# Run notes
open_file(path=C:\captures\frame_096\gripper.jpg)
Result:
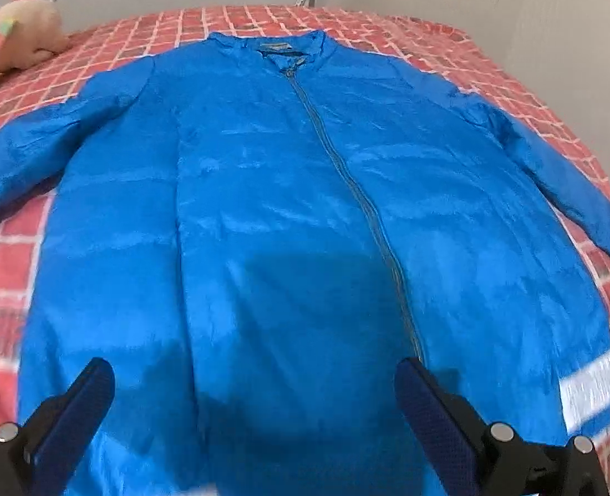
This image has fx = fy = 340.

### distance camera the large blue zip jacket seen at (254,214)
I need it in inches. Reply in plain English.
8.4 inches, roughly.

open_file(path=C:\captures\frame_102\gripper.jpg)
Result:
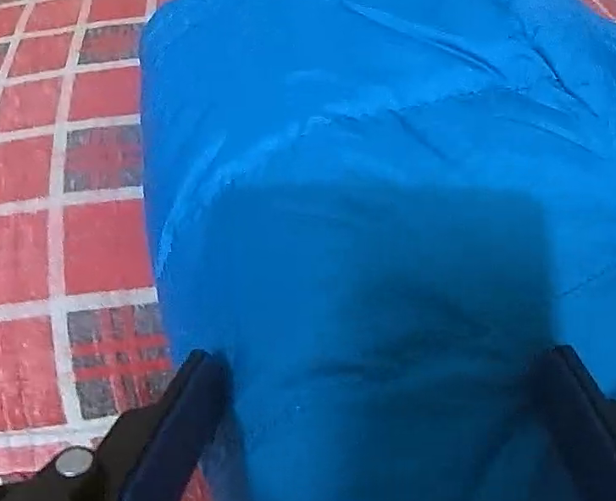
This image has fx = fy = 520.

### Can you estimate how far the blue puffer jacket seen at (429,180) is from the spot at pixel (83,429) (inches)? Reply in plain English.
My estimate is 5.5 inches.

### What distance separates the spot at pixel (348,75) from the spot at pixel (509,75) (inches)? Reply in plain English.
I get 2.1 inches.

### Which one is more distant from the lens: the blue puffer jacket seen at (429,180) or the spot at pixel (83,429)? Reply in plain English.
The spot at pixel (83,429) is deeper.

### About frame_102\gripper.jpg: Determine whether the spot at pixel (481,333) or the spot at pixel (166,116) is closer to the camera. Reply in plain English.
I'd say the spot at pixel (481,333).

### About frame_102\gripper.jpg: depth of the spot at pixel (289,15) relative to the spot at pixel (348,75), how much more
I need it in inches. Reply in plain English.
1.0 inches behind.

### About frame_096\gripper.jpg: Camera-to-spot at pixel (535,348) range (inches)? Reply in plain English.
That's 7.6 inches.

